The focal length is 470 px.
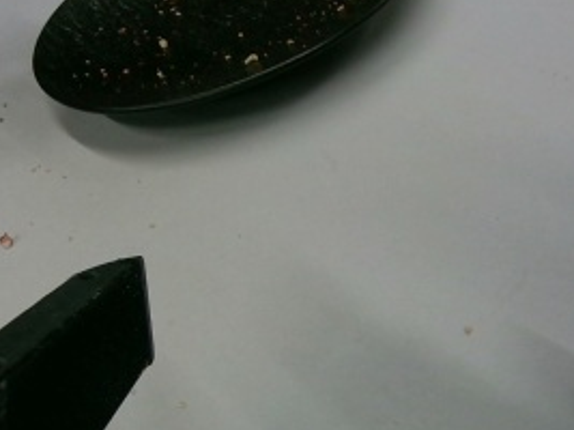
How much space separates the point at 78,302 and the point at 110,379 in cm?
1.3

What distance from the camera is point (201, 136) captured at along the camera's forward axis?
0.204 metres

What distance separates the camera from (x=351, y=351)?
0.124m

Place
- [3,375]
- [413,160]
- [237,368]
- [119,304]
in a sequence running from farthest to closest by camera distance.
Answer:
[413,160], [237,368], [119,304], [3,375]

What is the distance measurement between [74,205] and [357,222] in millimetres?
122

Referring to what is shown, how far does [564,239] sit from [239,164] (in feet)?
0.383

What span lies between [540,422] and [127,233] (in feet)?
0.486

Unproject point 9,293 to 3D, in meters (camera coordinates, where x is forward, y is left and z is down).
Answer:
(0.181, 0.101, 0.029)

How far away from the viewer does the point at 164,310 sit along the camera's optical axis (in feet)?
0.502

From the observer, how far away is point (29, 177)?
8.85 inches

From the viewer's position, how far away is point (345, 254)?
0.144 meters

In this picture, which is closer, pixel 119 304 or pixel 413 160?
pixel 119 304

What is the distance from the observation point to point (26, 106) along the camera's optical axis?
0.882ft

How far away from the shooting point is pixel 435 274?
13.0cm

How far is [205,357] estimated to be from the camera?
0.138 metres

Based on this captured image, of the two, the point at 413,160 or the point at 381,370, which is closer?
the point at 381,370

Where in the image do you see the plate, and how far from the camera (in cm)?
(205, 35), 23.7 cm

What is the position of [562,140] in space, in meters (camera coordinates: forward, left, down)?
(0.143, -0.089, -0.024)
